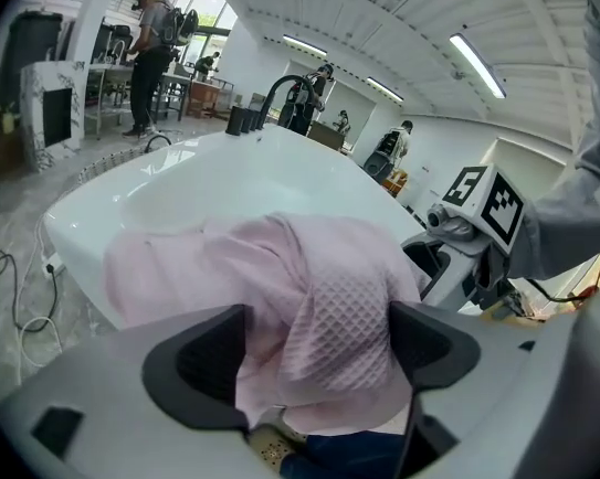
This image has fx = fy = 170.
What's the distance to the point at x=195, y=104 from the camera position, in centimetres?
267.8
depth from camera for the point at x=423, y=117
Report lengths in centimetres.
342.1
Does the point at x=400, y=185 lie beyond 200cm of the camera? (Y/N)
Y
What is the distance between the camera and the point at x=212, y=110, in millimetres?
3215
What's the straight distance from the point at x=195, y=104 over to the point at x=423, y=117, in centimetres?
610.4
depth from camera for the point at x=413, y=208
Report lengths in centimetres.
362.3
